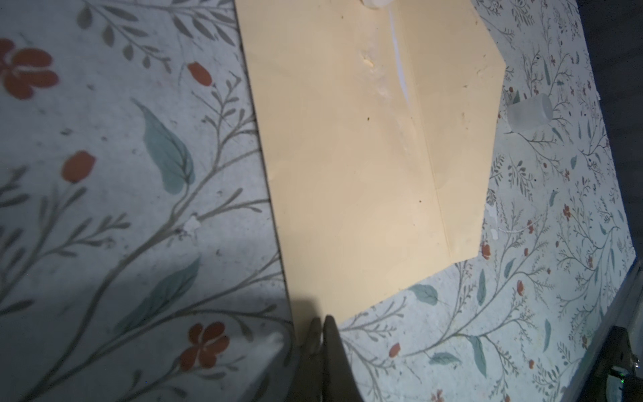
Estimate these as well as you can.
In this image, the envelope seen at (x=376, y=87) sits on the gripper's right.
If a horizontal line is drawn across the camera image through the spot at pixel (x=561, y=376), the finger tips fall above it.
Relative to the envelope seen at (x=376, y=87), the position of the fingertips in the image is lower.
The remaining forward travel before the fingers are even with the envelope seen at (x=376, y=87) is 82mm.
